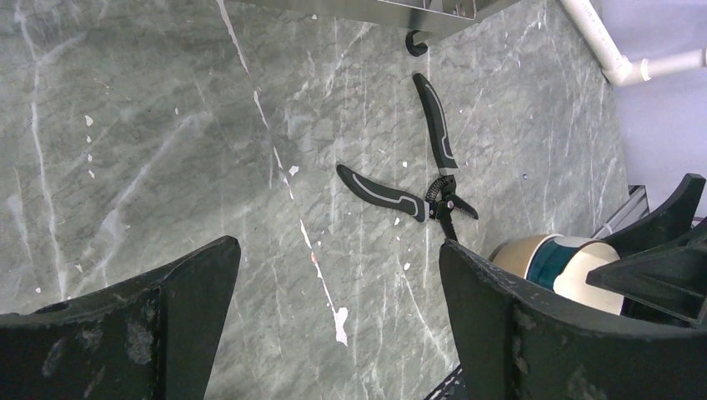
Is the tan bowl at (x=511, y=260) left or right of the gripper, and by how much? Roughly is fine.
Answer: Roughly 7 inches to the right.
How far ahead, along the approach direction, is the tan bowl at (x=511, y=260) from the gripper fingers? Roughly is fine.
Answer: I'd say 4 inches.
